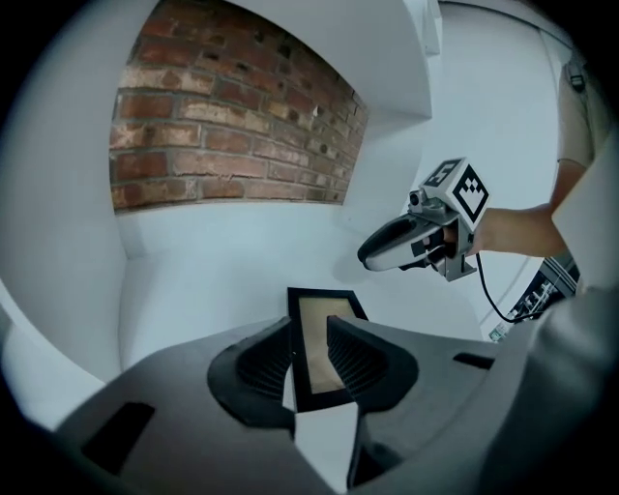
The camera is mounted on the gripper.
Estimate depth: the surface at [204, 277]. About 19.1 centimetres
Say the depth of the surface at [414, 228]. About 17.0 centimetres
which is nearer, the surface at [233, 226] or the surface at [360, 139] The surface at [233, 226]
